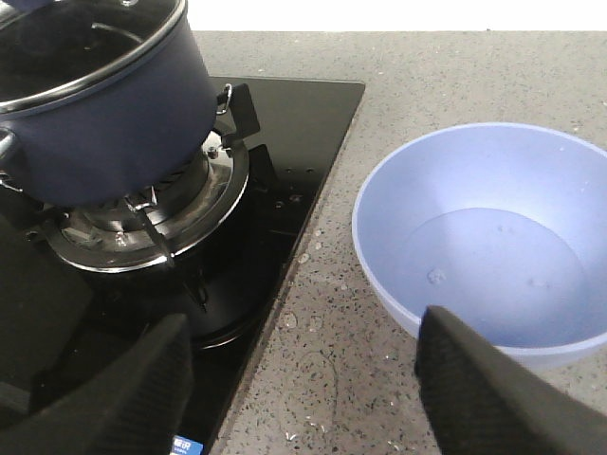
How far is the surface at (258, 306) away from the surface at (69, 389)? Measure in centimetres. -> 12.5 cm
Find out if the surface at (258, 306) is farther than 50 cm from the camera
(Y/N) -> N
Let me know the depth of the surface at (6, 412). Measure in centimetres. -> 28.5 cm
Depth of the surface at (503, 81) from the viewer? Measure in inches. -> 16.5 in
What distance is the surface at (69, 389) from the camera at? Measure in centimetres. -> 28.9 cm
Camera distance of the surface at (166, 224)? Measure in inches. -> 13.9 in
